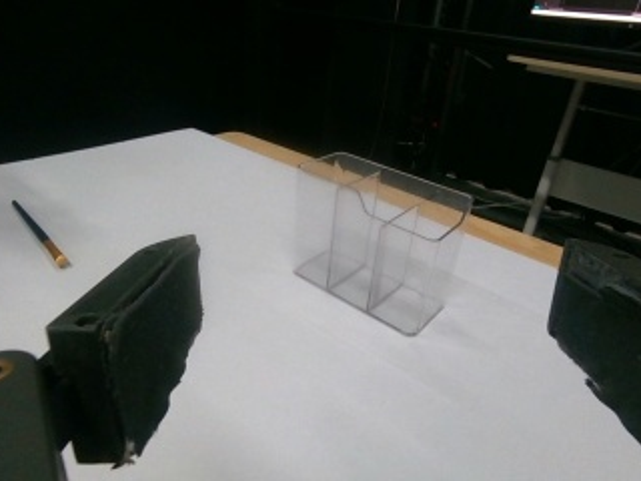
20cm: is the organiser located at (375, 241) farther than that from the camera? yes
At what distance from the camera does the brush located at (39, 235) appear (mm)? approx. 405mm
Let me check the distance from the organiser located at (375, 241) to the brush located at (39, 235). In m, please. approx. 0.311m
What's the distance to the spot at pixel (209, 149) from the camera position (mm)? approx. 663mm
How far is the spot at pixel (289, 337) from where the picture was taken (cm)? approx. 32.3cm
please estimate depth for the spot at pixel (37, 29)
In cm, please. approx. 98.8cm
